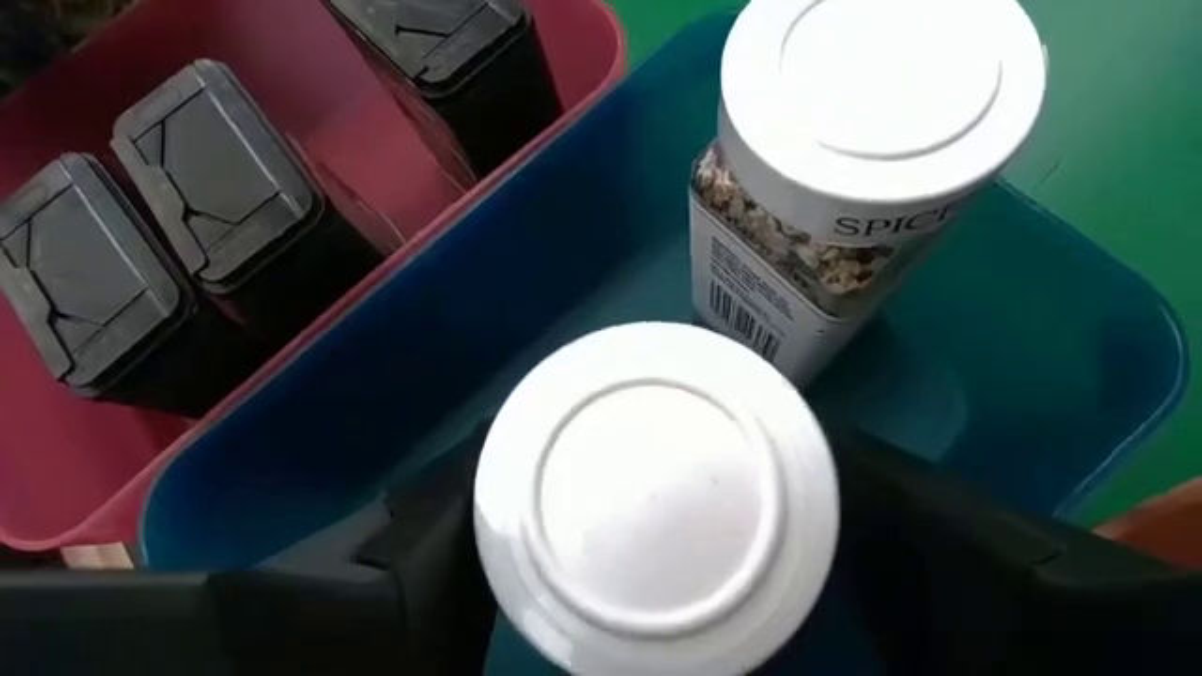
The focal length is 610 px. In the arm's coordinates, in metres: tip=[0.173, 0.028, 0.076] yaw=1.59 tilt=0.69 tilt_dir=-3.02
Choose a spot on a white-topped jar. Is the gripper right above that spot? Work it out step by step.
White-topped jar: at (654, 498)
Spot straight below the gripper: (663, 450)
Error right in the picture ≈ -0.001 m
Error up in the picture ≈ -0.012 m
Picture right, in the arm's axes = (cos(yaw), sin(yaw)) = (cos(1.59), sin(1.59)) = (-0.019, 1.000)
Picture up, in the arm's axes = (-sin(yaw), cos(yaw)) = (-1.000, -0.019)
Move = error right × picture right + error up × picture up = -0.001 × (-0.019, 1.000) + (-0.012) × (-1.000, -0.019) = (0.012, -0.001) m
Goal = tip + move = (0.173, 0.028) + (0.012, -0.001) = (0.185, 0.027) m
Length of the move = √(0.012² + (-0.001)²) = 0.012 m
Lined up (within 0.02 m)? 0.012 < 0.02, so yes
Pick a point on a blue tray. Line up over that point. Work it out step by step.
Blue tray: at (1052, 376)
Spot straight below the gripper: (663, 450)
Error right in the picture ≈ 0.093 m
Error up in the picture ≈ 0.021 m
Picture right, in the arm's axes = (cos(yaw), sin(yaw)) = (cos(1.59), sin(1.59)) = (-0.019, 1.000)
Picture up, in the arm's axes = (-sin(yaw), cos(yaw)) = (-1.000, -0.019)
Move = error right × picture right + error up × picture up = 0.093 × (-0.019, 1.000) + 0.021 × (-1.000, -0.019) = (-0.023, 0.093) m
Goal = tip + move = (0.173, 0.028) + (-0.023, 0.093) = (0.150, 0.121) m
Length of the move = √((-0.023)² + 0.093²) = 0.096 m
Lined up to begin with (within 0.02 m)? 0.096 ≥ 0.02, so no
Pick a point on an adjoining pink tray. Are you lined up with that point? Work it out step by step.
Adjoining pink tray: at (406, 179)
Spot straight below the gripper: (663, 450)
Error right in the picture ≈ -0.091 m
Error up in the picture ≈ 0.114 m
Picture right, in the arm's axes = (cos(yaw), sin(yaw)) = (cos(1.59), sin(1.59)) = (-0.019, 1.000)
Picture up, in the arm's axes = (-sin(yaw), cos(yaw)) = (-1.000, -0.019)
Move = error right × picture right + error up × picture up = -0.091 × (-0.019, 1.000) + 0.114 × (-1.000, -0.019) = (-0.112, -0.093) m
Goal = tip + move = (0.173, 0.028) + (-0.112, -0.093) = (0.061, -0.065) m
Length of the move = √((-0.112)² + (-0.093)²) = 0.146 m
Lined up (within 0.02 m)? 0.146 ≥ 0.02, so no
